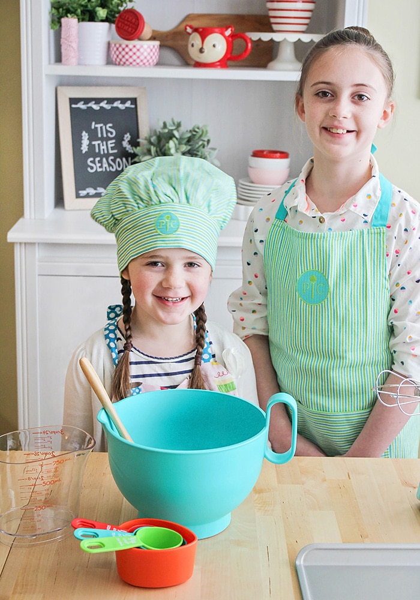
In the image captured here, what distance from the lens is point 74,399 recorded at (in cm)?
124

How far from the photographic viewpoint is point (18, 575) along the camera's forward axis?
2.61 feet

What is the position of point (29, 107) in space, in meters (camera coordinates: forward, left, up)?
(2.07, 0.54, 0.57)

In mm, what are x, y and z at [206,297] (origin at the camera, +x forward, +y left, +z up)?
(2150, 10, 6)

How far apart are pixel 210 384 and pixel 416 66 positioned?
1.44 metres

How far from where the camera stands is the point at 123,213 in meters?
1.19

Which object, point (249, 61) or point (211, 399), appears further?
point (249, 61)

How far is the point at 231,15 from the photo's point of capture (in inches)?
90.2

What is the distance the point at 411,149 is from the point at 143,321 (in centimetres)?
137

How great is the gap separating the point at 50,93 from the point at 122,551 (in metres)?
1.73

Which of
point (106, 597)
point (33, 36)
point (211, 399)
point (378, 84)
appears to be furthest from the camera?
point (33, 36)

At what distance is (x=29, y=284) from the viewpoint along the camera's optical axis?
2109 millimetres

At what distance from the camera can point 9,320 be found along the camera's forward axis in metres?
2.52

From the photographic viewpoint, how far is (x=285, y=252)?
1398 mm

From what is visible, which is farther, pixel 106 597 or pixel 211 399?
pixel 211 399

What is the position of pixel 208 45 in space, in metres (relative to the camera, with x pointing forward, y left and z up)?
(2.12, 0.00, 0.77)

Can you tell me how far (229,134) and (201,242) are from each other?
1.34 meters

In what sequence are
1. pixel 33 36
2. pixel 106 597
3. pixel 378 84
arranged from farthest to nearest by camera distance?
1. pixel 33 36
2. pixel 378 84
3. pixel 106 597

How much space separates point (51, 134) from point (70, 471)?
159 cm

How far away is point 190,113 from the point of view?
2398mm

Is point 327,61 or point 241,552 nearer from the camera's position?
point 241,552

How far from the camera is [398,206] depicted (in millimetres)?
1320

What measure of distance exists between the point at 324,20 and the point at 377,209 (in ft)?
4.17
